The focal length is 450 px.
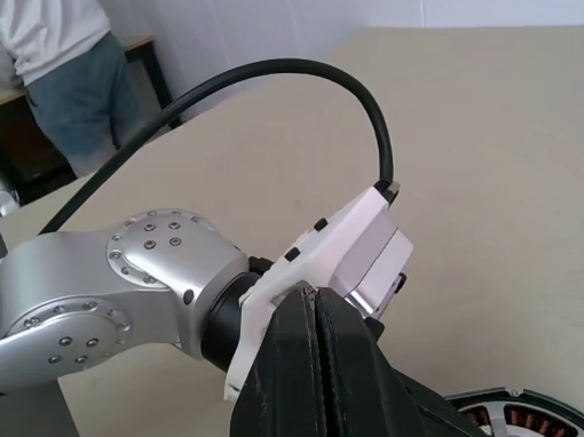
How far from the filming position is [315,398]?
6.6cm

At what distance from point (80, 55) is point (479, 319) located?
104.5 centimetres

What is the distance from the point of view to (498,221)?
0.351m

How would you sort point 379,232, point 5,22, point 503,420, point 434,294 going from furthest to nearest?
point 5,22
point 434,294
point 503,420
point 379,232

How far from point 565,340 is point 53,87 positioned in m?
1.096

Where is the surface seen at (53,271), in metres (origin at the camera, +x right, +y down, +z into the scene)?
(-0.099, 0.022, 0.179)

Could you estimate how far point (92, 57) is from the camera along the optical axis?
1.028 metres

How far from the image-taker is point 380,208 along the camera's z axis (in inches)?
5.88

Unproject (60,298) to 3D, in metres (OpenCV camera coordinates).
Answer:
(-0.091, 0.031, 0.169)

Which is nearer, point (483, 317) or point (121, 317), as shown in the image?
point (121, 317)

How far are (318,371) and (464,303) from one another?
0.247 metres

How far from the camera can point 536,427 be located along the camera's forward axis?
213 millimetres

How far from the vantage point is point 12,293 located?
177 mm

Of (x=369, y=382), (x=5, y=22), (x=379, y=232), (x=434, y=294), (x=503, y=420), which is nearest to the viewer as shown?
(x=369, y=382)

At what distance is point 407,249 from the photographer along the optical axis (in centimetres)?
16.3

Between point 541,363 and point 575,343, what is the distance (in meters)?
0.024

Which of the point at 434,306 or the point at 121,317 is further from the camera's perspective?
the point at 434,306

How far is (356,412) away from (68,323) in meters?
0.147

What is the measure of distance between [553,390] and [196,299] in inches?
7.30

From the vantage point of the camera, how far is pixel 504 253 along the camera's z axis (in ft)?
1.058

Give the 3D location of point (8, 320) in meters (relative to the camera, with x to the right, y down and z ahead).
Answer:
(-0.115, 0.042, 0.171)

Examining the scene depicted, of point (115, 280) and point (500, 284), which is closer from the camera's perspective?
point (115, 280)

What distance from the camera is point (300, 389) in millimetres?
67
